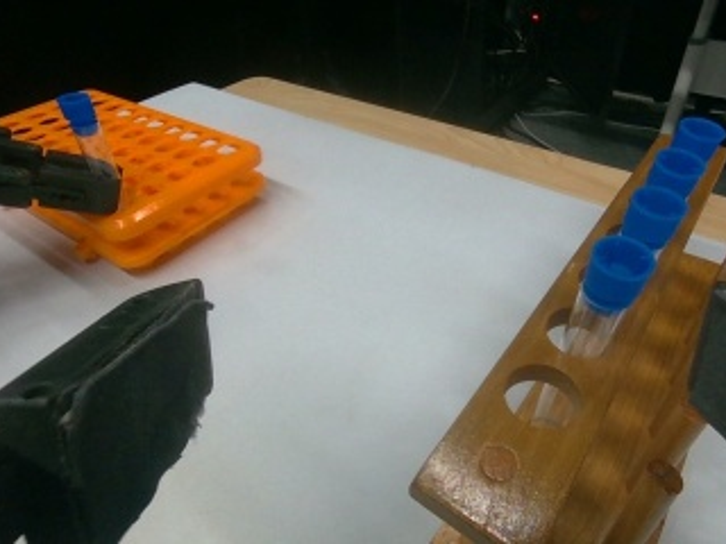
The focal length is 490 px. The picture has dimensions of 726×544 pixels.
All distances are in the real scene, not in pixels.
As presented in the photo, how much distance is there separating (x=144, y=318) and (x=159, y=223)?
29.2cm

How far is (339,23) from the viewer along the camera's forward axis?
1.538 m

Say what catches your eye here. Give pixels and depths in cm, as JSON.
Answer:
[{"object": "wooden rack", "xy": [552, 431], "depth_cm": 13.3}]

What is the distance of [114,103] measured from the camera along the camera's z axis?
18.03 inches

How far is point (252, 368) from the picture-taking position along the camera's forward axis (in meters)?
0.272

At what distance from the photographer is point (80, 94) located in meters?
0.278

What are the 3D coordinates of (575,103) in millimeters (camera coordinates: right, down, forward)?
(869, -692, 1950)

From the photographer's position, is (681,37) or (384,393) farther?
(681,37)

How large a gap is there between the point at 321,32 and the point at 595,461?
1601 millimetres

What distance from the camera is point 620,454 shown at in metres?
0.197

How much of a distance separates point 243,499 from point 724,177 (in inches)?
68.74

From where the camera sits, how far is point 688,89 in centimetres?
135.0

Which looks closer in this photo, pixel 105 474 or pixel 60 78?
pixel 105 474

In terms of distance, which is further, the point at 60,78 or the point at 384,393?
the point at 60,78

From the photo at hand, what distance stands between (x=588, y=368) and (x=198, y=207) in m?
0.293

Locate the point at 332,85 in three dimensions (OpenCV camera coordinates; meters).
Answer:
(-0.096, -0.612, 1.619)

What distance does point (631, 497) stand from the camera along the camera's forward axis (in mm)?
143

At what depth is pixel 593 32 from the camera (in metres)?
1.538
